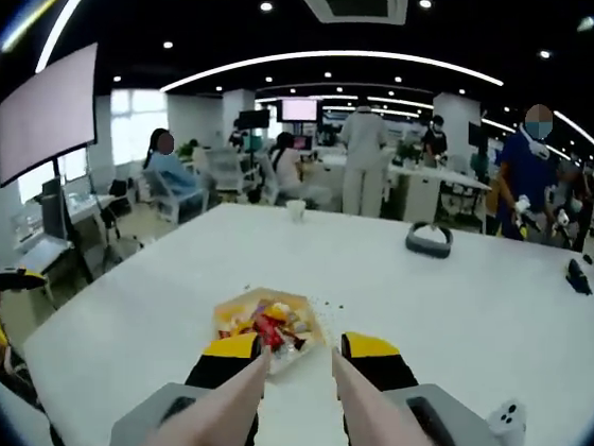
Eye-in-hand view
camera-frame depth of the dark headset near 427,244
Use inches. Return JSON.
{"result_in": 25.6}
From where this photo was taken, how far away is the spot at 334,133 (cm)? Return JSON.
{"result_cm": 497.1}
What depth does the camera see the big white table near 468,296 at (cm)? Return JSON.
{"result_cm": 44.4}
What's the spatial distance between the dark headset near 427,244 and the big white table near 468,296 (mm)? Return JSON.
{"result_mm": 241}
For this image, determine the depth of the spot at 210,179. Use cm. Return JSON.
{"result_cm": 214.4}
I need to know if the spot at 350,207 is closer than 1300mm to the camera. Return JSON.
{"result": false}
